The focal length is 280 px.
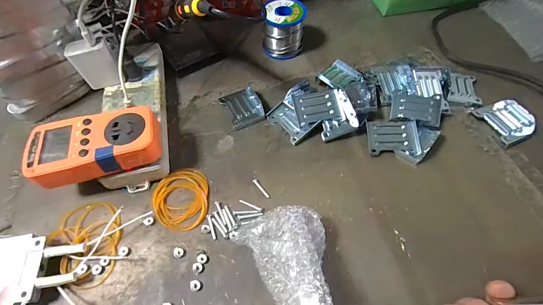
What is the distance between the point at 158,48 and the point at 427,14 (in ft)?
1.47

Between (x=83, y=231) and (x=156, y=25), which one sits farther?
(x=156, y=25)

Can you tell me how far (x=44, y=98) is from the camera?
1.242 feet

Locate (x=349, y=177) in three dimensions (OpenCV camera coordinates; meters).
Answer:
(0.092, 0.029, 0.339)

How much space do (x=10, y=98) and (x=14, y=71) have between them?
34 mm

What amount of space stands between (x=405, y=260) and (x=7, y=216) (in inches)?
16.92

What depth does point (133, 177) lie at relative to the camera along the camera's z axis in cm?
31.3

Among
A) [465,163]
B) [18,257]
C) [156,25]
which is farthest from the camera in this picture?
[156,25]

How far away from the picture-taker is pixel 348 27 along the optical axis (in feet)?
1.60

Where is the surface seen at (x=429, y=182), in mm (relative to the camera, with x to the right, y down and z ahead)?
(186, 35, 343)

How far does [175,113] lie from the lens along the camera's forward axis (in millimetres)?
387

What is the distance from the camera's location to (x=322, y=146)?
363mm

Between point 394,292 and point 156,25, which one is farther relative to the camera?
point 156,25

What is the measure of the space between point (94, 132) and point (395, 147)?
0.34 metres

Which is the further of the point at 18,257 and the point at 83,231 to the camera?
the point at 83,231

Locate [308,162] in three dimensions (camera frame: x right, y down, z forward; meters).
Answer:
(0.045, 0.012, 0.351)

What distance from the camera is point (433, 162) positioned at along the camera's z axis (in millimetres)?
354

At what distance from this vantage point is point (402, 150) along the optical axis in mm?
354

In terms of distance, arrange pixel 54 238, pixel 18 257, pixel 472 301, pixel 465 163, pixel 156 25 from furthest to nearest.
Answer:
pixel 156 25 > pixel 465 163 > pixel 54 238 > pixel 18 257 > pixel 472 301

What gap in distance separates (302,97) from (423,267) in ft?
0.75

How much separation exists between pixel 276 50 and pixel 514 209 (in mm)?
372

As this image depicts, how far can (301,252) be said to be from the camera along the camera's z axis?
0.757ft

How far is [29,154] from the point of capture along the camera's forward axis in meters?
0.28
